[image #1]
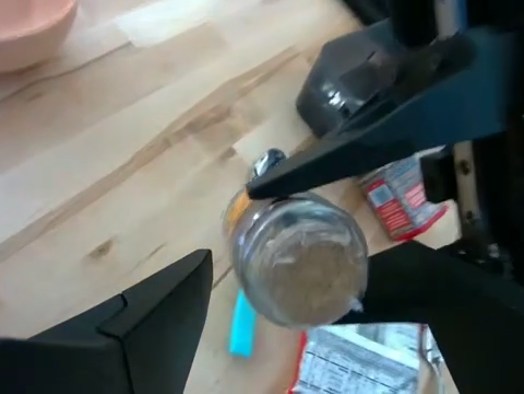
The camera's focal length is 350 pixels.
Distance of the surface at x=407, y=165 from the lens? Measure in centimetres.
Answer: 38.4
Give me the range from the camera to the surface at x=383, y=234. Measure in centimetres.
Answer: 39.4
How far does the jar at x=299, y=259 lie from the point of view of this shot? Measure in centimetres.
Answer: 9.0
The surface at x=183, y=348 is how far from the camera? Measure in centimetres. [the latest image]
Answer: 8.5
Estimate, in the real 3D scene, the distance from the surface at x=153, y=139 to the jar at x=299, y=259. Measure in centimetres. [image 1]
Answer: 27.5
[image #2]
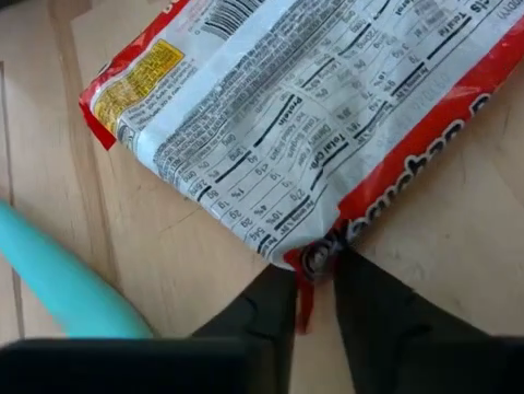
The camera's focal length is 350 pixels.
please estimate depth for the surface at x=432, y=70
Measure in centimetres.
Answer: 9.3
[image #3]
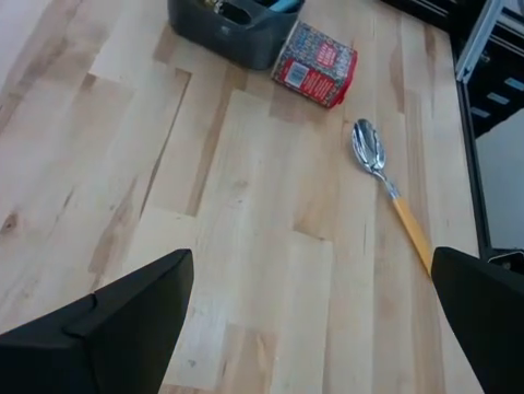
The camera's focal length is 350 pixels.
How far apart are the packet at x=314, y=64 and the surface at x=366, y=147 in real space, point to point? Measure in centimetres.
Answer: 10.6
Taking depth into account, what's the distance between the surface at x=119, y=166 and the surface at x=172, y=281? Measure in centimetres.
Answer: 24.3
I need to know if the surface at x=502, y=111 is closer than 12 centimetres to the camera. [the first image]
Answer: Yep
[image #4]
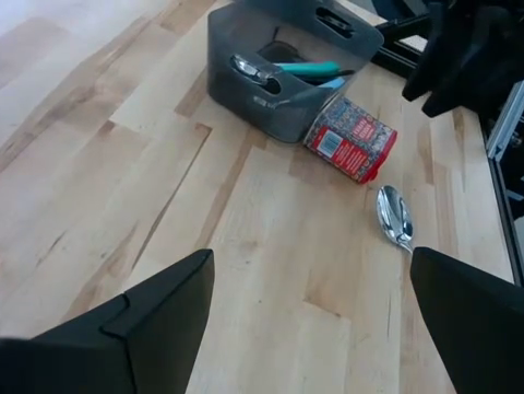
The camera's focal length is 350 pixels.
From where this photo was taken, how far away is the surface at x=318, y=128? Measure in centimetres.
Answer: 36.4
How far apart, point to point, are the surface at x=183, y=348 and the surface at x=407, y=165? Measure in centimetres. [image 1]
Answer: 35.7
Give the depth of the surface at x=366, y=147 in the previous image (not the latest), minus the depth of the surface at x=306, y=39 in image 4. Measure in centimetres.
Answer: -10.2
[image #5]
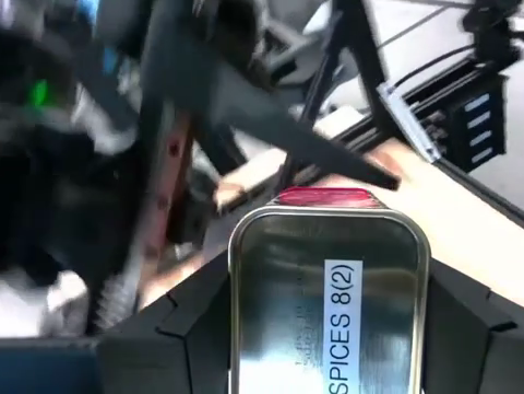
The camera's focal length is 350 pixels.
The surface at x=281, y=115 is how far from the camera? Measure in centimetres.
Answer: 10.8
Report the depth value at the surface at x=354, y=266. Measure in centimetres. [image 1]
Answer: 9.5
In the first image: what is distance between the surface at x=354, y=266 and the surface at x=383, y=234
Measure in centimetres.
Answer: 32.1
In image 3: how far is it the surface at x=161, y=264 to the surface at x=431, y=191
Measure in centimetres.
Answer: 39.1
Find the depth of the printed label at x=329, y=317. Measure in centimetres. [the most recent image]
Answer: 8.3
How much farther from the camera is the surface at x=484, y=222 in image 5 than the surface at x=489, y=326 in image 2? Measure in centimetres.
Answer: 34.1
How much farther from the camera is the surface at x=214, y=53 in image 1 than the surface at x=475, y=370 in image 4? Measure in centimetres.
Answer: 32.4
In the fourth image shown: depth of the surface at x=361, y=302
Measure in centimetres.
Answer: 29.9
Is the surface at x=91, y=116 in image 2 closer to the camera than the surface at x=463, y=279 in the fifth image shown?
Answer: Nope
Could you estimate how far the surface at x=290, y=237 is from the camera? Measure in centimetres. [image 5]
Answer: 8.3
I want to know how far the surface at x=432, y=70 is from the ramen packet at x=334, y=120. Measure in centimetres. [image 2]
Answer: 3.0
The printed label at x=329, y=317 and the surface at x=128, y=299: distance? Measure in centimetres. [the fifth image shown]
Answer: 9.1
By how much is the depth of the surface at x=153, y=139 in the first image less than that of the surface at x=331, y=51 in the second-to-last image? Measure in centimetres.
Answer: 15.3
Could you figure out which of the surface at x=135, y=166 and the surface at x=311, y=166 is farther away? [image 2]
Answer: surface at x=135, y=166
